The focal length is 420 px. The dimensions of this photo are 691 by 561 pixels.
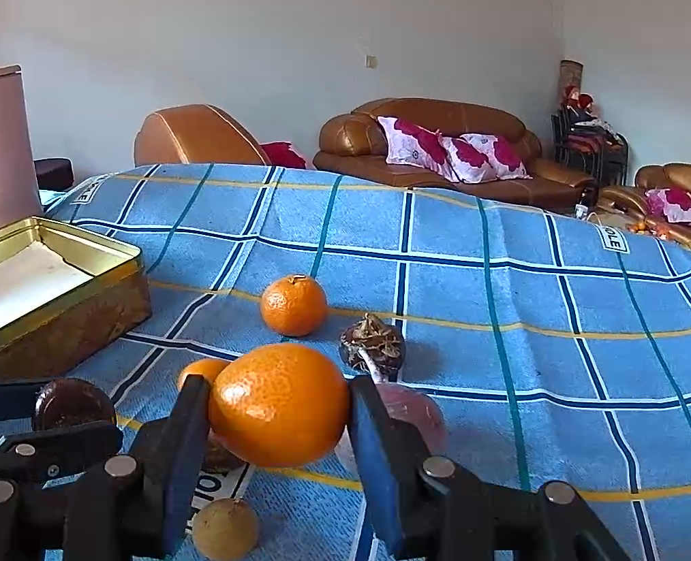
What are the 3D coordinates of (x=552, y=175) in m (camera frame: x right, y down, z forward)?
(1.666, -0.804, 2.963)

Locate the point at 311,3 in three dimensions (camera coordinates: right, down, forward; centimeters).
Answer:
(-15.3, -181.9, 231.0)

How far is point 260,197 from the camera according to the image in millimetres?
434

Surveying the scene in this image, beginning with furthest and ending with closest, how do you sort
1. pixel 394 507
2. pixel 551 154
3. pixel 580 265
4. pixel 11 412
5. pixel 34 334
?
pixel 551 154
pixel 580 265
pixel 34 334
pixel 11 412
pixel 394 507

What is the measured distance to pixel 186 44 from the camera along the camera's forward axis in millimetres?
2075

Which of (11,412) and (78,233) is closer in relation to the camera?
(11,412)

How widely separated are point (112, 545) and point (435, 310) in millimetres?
306

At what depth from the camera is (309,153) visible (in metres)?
2.781

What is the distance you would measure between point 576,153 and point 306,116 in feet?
8.140

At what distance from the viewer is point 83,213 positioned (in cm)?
42.5

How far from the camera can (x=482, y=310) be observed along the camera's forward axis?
1.096 feet

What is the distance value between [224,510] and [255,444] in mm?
68

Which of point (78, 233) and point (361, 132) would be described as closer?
point (78, 233)

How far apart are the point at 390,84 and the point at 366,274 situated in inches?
113.20

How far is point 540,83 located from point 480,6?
3.596ft

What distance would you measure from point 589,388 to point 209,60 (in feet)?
8.483

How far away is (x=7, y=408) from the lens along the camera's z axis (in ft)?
0.423

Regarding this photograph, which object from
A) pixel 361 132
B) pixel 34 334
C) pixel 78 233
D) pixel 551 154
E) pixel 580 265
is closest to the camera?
pixel 34 334

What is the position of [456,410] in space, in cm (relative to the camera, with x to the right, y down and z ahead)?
(6.8, 7.7, 23.6)

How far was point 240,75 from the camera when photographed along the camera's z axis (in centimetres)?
232.7

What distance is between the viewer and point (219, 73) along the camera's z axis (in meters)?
2.263

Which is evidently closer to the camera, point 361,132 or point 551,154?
point 361,132

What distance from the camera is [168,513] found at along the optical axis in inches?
2.52
